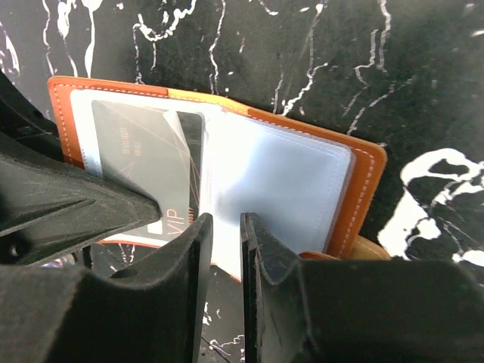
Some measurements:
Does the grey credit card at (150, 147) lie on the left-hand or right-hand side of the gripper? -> left
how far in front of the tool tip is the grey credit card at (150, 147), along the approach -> roughly 28 millimeters
